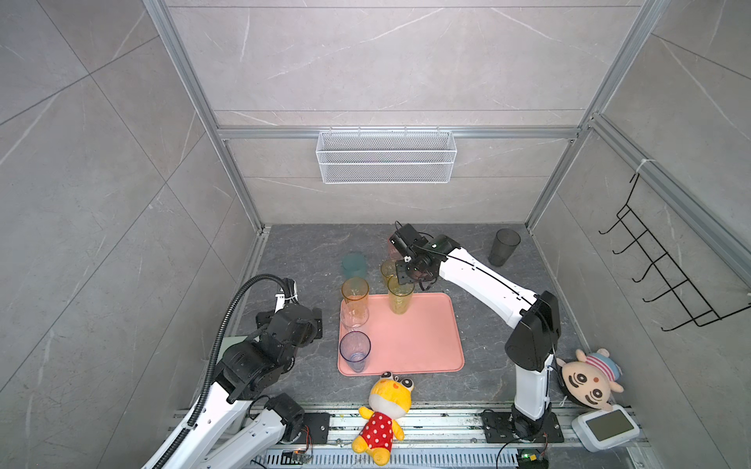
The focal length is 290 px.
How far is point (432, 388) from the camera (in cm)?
82.0
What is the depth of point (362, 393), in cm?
80.8
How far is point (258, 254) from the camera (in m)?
1.165
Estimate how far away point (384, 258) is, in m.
1.124
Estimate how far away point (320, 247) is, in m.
1.162
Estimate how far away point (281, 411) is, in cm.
64.7
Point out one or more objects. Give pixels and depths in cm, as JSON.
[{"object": "blue tall glass", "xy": [356, 348], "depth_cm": 79.5}, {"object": "teal frosted cup", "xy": [350, 262], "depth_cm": 97.7}, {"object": "yellow plush toy red dress", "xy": [390, 398], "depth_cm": 72.7}]
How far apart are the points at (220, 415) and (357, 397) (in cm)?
45.4
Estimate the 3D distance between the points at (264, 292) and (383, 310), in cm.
43.4
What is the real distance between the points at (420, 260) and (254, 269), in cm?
76.7
